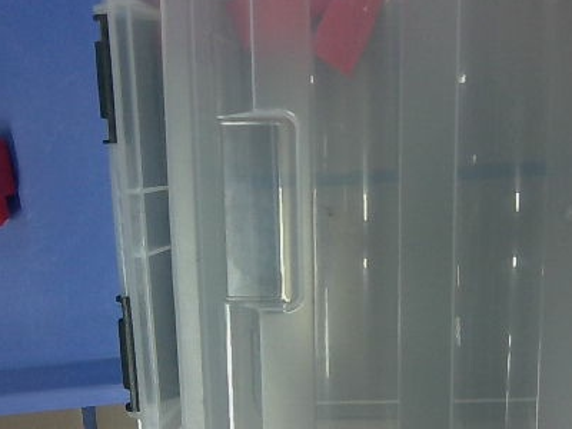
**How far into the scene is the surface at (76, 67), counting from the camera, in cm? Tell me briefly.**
The surface at (76, 67) sits 45.2 cm from the camera.

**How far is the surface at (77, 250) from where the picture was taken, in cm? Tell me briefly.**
Measured from the camera, the surface at (77, 250) is 46.7 cm away.

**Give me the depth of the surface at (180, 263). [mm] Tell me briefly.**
The camera is separated from the surface at (180, 263) by 272 mm.

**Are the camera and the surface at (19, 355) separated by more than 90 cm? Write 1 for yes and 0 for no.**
0

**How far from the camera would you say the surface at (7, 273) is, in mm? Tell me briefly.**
In this image, the depth of the surface at (7, 273) is roughly 476 mm.

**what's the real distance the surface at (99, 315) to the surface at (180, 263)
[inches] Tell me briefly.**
The surface at (99, 315) and the surface at (180, 263) sit about 8.8 in from each other.

